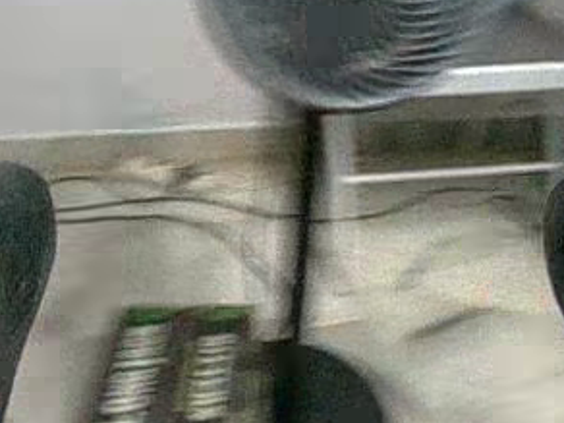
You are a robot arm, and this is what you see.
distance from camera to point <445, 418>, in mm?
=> The z-distance from the camera to point <445, 418> is 1094 mm.
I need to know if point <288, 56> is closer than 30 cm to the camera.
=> no
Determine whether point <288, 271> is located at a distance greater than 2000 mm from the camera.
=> no
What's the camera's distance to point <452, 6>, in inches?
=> Point <452, 6> has a depth from the camera of 25.6 in.
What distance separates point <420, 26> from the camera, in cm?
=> From the viewpoint of this photo, point <420, 26> is 64.9 cm away.
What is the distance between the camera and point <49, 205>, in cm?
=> In camera coordinates, point <49, 205> has a depth of 9.8 cm.
